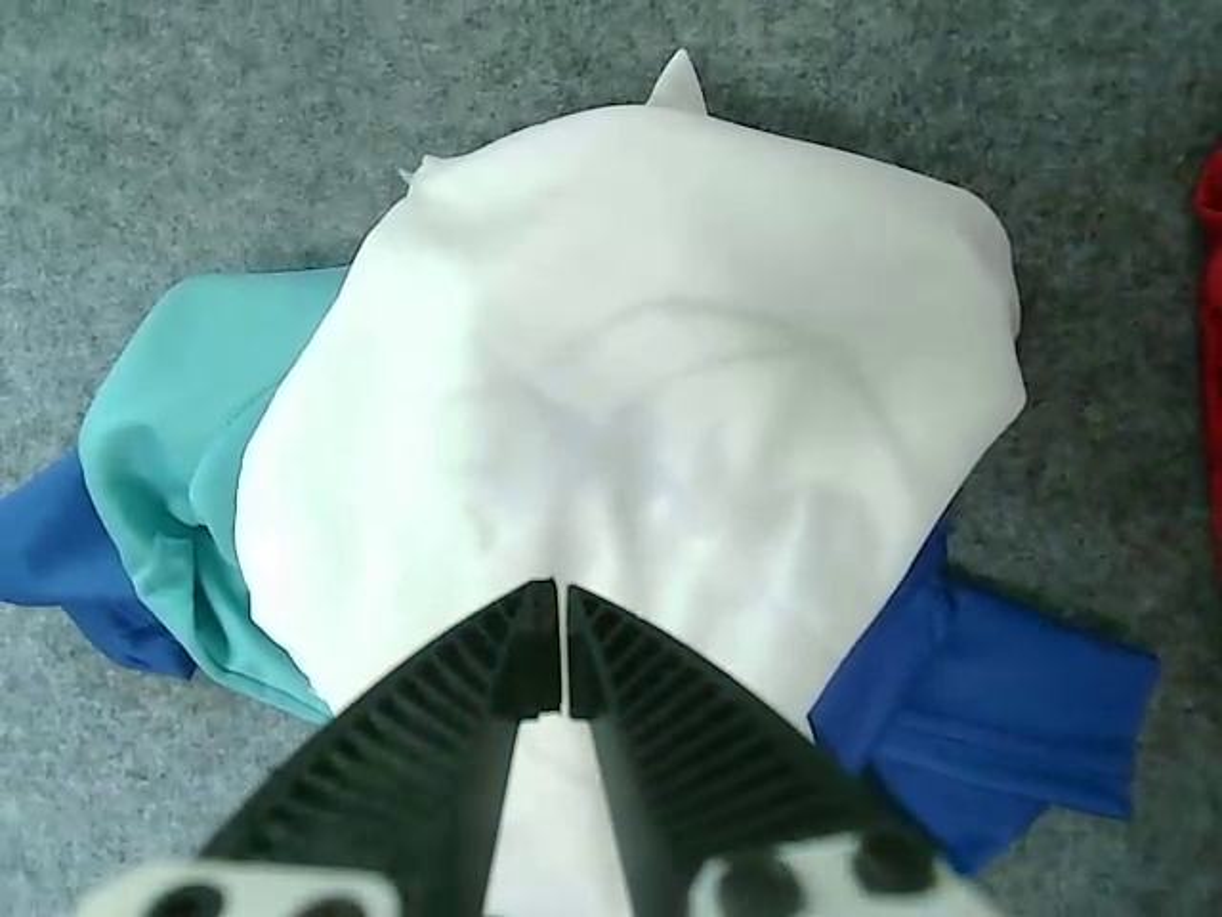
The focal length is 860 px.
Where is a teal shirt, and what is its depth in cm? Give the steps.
Location: (163, 449)
Edges: (200, 667), (215, 275)
Size in the image = √((215 - 200)² + (667 - 275)²) = 392 px
Physical size ≈ 11.5 cm
Distance from the camera = focal length · physical size / size in the image = 860 · 11.5 / 392 = 25.2 cm
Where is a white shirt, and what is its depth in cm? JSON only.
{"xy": [650, 365], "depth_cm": 20.4}
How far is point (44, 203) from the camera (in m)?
0.306
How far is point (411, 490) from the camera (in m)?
0.200
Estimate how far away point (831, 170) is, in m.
0.206
